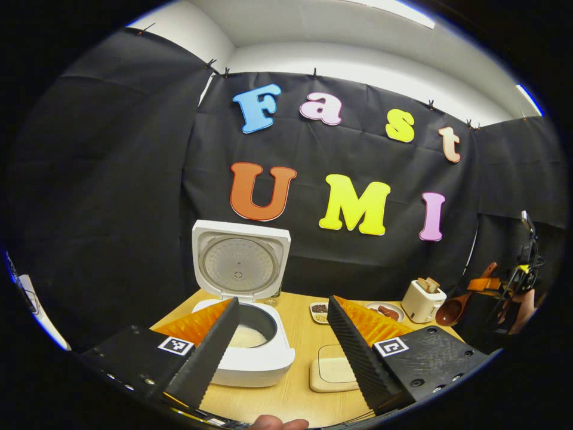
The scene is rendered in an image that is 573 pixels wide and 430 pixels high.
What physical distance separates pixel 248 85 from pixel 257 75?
105 millimetres

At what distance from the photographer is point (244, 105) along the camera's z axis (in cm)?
84.2

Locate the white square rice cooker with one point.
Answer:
(251, 352)

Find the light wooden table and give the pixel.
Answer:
(292, 395)

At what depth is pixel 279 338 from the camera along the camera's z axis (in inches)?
13.23

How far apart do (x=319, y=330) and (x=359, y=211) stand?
0.62 m

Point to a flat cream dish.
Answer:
(334, 372)

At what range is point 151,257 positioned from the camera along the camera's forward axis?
0.68 metres

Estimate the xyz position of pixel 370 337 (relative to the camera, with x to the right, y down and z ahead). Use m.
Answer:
(0.045, 0.076, 0.076)

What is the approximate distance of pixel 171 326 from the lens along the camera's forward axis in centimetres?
8.0

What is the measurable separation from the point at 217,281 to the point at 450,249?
109.7 centimetres

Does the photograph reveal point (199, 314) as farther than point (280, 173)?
No

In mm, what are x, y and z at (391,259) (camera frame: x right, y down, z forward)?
(530, 255, 839)

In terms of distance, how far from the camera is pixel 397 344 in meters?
0.06

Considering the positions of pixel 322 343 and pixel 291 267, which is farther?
pixel 291 267

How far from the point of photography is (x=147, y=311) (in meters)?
0.61

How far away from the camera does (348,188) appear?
0.86m

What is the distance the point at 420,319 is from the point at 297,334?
1.655 feet

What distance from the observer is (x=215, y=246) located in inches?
15.99
